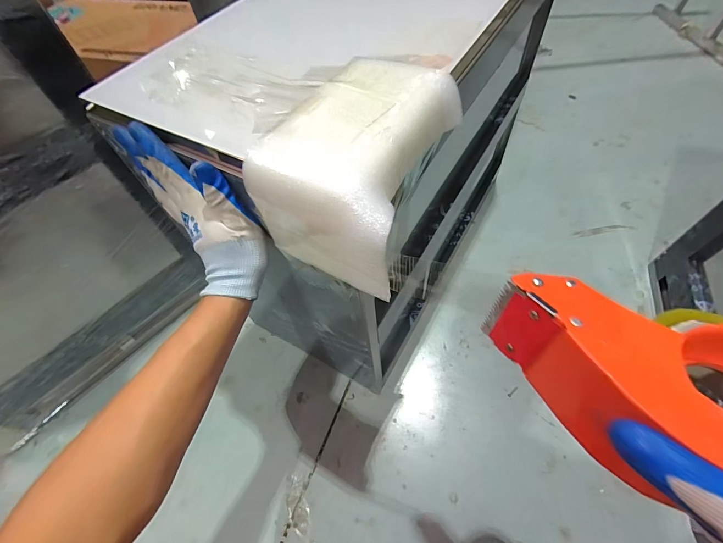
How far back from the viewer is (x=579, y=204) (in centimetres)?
95.1

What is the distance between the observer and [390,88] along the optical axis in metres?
0.30

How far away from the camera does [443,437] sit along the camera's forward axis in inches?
26.58

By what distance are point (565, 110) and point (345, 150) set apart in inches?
48.65

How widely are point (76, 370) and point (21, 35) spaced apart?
2.084ft

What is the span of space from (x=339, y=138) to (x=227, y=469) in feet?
2.23

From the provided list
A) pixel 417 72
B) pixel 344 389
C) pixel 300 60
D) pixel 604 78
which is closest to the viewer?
pixel 417 72

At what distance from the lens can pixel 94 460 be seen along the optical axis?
27.1cm

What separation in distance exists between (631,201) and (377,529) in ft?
3.39

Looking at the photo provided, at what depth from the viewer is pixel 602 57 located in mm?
1325

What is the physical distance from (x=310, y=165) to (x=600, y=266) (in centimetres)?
87.3

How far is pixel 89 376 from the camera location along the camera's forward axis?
0.77m

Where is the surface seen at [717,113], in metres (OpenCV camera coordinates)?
(1.090, -0.483, 1.041)

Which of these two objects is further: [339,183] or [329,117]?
[329,117]

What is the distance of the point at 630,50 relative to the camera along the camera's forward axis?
130.6cm

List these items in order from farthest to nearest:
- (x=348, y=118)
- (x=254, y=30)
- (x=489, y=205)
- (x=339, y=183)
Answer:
(x=489, y=205), (x=254, y=30), (x=348, y=118), (x=339, y=183)

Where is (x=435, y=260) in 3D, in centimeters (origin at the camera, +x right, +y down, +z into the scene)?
(17.5, -2.7, 80.9)

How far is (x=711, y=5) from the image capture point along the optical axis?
4.848ft

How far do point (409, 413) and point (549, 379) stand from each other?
53.7 cm

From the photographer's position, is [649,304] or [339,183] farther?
[649,304]

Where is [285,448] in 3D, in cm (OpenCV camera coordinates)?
(-15.2, 35.5, 68.4)

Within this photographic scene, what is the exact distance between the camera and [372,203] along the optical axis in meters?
0.25

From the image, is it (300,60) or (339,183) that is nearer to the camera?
(339,183)
